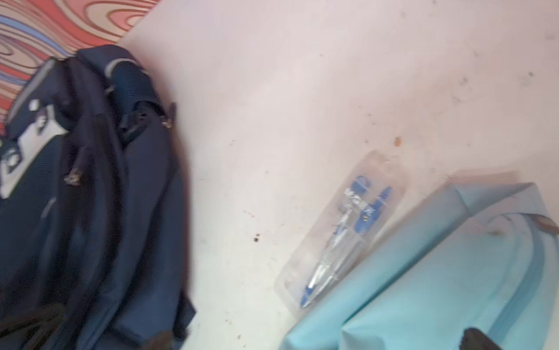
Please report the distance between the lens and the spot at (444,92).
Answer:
22.0 cm
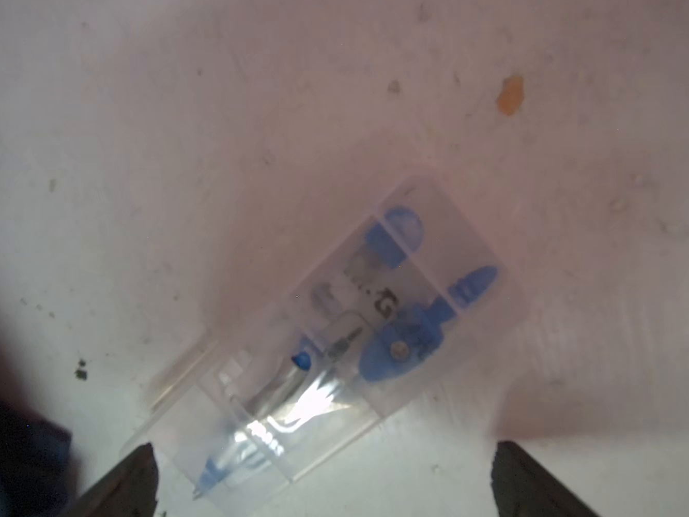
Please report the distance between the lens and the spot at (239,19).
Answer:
8.8 cm
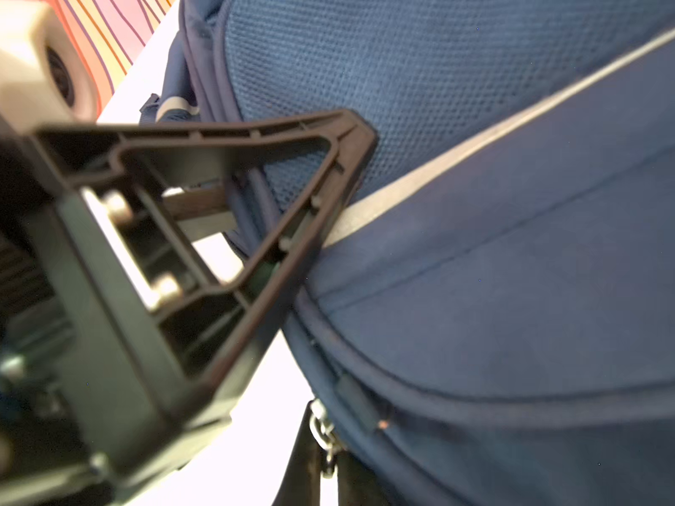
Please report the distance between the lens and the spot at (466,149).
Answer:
6.9 cm
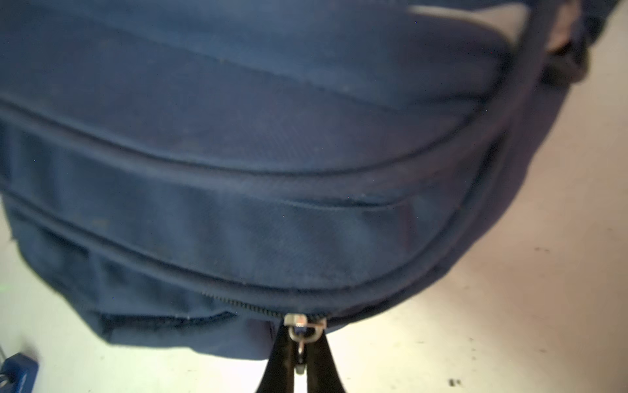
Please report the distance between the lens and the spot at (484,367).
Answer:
15.6 cm
